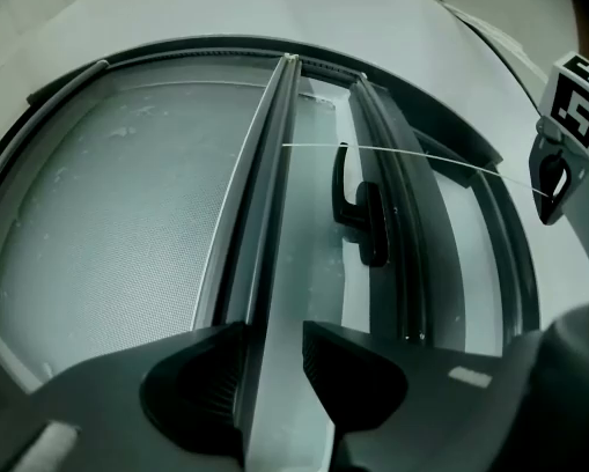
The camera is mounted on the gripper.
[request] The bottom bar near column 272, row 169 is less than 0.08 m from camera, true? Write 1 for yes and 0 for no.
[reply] 0
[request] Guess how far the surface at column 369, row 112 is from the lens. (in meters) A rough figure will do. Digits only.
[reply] 0.28
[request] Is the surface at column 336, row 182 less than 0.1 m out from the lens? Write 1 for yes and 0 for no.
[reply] 0
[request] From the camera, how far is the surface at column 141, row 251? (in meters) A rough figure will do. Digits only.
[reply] 0.18
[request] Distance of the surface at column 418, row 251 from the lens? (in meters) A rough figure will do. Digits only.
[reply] 0.17
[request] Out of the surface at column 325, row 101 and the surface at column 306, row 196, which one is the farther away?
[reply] surface at column 325, row 101
